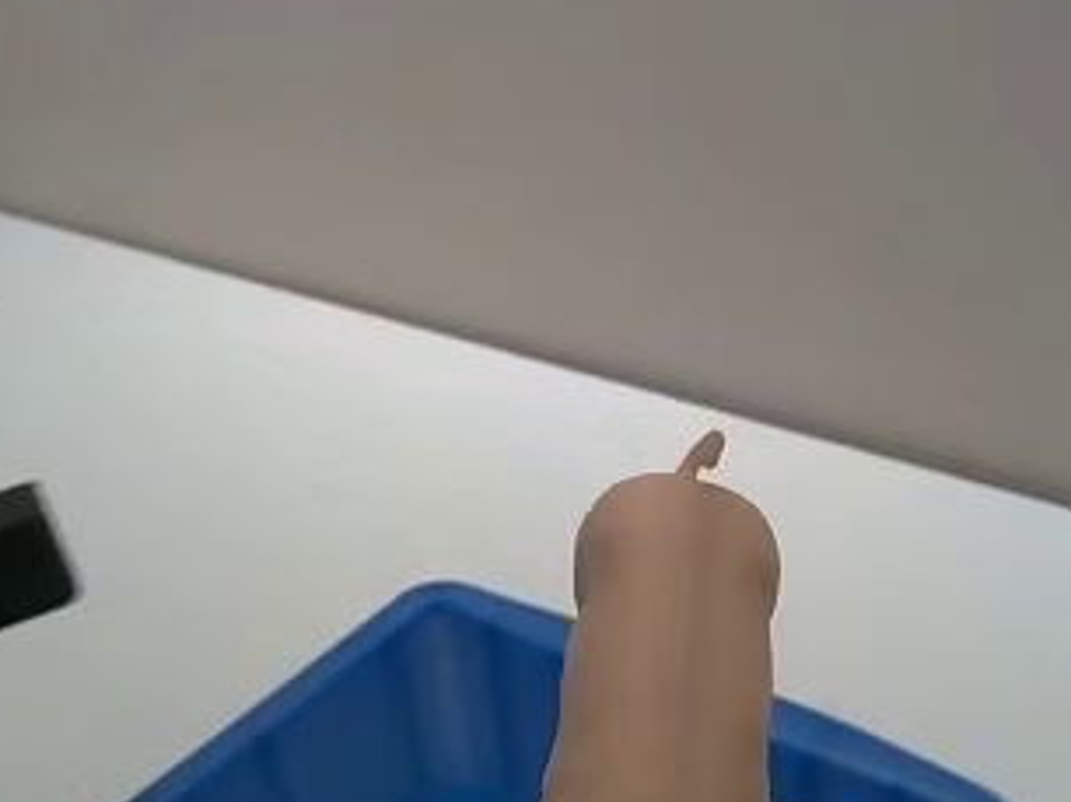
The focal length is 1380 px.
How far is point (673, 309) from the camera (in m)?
0.599
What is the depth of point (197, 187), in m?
0.745
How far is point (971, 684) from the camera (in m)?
0.448
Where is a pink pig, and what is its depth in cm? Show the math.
Location: (656, 789)
Edges: (544, 784), (764, 784)
Size in pixels = 764 - 544 = 220 px
Actual size ≈ 2.8 cm
Distance = focal length × actual size / size in pixels = 1380 × 2.8 / 220 = 17.6 cm
